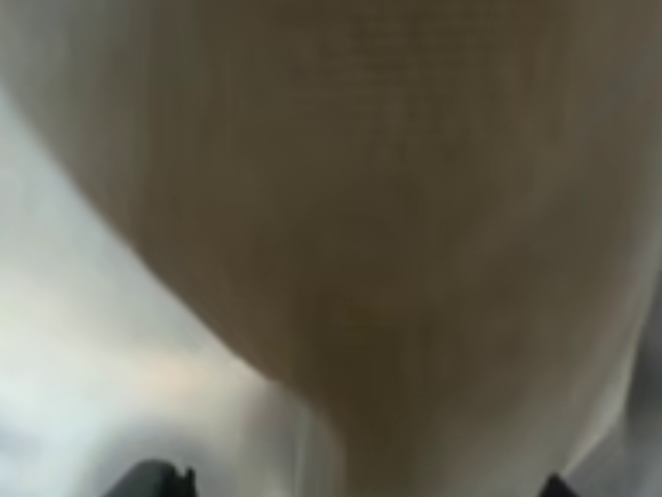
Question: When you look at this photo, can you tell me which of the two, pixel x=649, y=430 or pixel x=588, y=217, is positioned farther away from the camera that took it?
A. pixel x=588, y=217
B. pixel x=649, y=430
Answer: B

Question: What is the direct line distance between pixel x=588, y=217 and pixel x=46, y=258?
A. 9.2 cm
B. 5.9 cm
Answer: A

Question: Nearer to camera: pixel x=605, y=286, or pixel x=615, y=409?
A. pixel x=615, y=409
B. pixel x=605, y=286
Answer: B

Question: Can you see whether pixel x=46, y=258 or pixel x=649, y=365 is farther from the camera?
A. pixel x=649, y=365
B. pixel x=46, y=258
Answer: B

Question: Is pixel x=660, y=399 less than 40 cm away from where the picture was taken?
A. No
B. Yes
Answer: B

